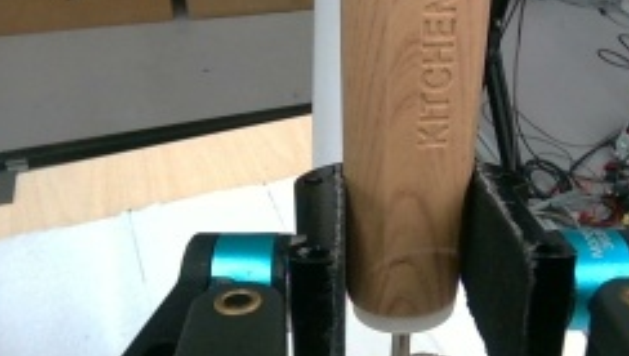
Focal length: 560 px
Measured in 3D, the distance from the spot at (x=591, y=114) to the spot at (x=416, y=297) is 181 centimetres.
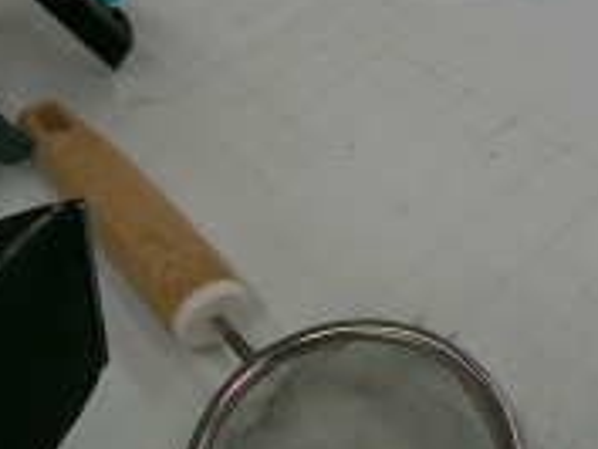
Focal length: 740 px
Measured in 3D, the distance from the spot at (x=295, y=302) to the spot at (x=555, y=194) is 8 centimetres.
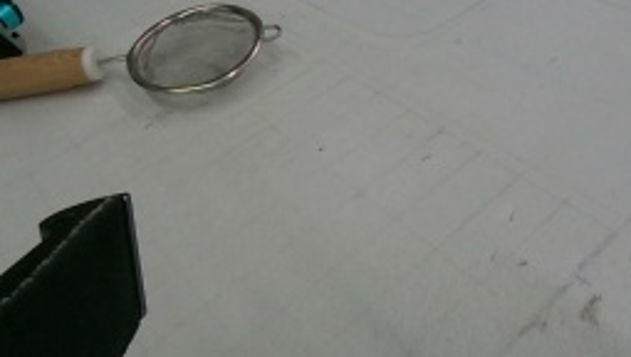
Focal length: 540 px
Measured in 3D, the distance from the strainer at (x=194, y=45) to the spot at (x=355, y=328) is 19 centimetres.
